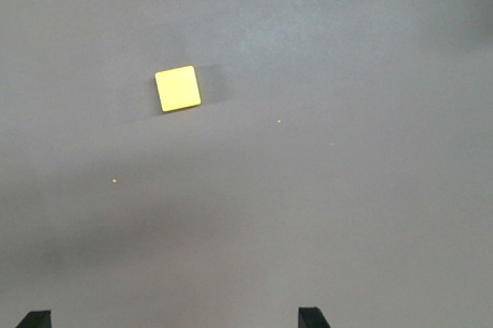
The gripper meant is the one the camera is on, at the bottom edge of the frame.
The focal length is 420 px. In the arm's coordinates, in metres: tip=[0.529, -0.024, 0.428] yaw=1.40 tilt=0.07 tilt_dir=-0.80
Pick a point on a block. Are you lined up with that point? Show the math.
Block: at (178, 89)
Spot straight below the gripper: (204, 155)
Gap right in the image ≈ -0.031 m
Gap up in the image ≈ 0.092 m
Image right, in the arm's axes = (cos(yaw), sin(yaw)) = (cos(1.40), sin(1.40)) = (0.170, 0.985)
Image up, in the arm's axes = (-sin(yaw), cos(yaw)) = (-0.985, 0.170)
Move = gap right · image right + gap up · image up = -0.031 · (0.170, 0.985) + 0.092 · (-0.985, 0.170) = (-0.096, -0.015) m
Target = tip + move = (0.529, -0.024) + (-0.096, -0.015) = (0.433, -0.039) m
Length of the move = √((-0.096)² + (-0.015)²) = 0.097 m
Lined up (within 0.02 m)? 0.097 ≥ 0.02, so no
